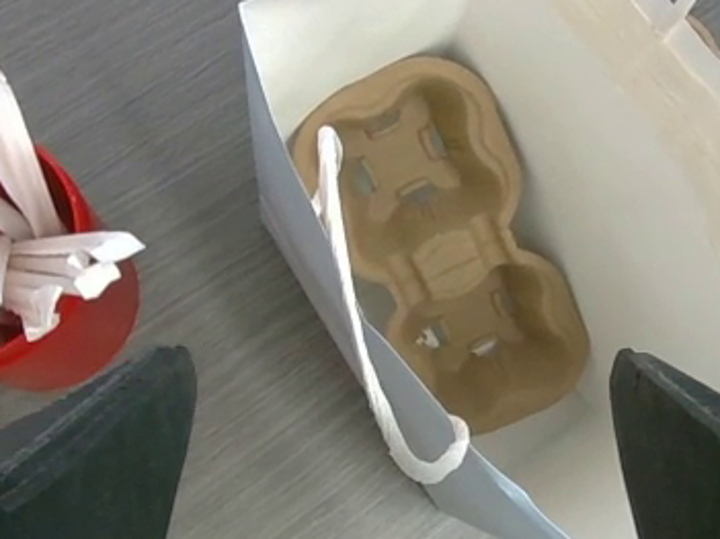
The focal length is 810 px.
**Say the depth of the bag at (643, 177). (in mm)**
320

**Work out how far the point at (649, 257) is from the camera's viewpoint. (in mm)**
343

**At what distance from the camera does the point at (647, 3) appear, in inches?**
10.3

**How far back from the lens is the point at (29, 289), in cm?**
30.5

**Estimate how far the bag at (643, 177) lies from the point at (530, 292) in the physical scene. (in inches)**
5.6

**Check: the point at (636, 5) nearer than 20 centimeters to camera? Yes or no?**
no

